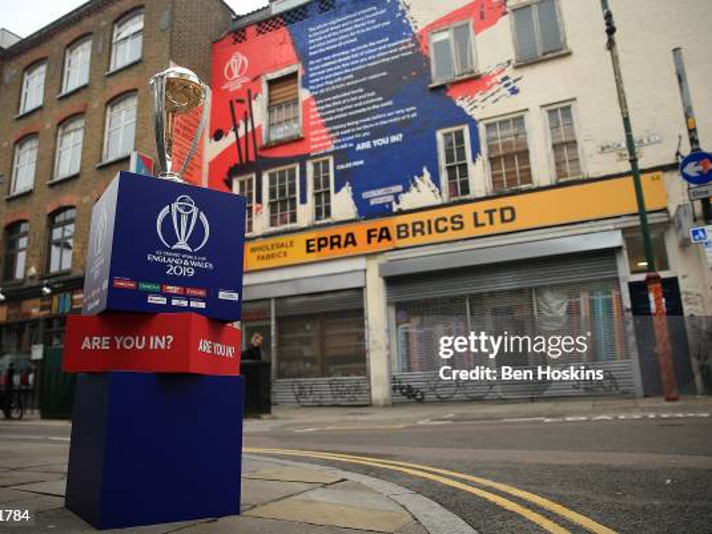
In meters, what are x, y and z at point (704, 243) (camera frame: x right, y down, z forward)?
(6.30, -0.43, 9.59)

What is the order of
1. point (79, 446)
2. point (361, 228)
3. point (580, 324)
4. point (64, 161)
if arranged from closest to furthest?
point (79, 446) → point (580, 324) → point (361, 228) → point (64, 161)

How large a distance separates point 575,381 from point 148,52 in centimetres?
1724

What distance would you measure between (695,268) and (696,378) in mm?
2716

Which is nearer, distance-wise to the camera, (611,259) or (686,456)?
(686,456)

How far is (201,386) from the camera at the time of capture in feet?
9.65

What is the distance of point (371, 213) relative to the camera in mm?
14647

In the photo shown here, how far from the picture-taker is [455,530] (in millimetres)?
2709

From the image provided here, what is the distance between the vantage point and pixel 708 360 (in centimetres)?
949

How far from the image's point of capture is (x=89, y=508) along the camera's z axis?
8.71 ft

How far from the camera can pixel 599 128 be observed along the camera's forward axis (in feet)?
41.5

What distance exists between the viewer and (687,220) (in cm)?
1102

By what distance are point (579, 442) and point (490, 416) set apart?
375 cm

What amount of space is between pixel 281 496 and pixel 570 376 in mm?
9669

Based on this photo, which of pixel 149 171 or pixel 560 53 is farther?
pixel 149 171

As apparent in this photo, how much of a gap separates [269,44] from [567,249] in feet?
39.0

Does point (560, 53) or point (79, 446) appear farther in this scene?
point (560, 53)

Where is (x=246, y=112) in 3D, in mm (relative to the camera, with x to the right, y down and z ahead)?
(-3632, -5135, 17475)

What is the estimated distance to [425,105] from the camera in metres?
14.6

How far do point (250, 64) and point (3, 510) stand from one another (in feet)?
56.5

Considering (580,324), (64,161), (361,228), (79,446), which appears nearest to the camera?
(79,446)

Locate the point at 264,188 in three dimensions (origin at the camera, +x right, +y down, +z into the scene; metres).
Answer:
(-2.91, -2.49, 16.64)

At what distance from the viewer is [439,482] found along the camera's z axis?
4.03 meters
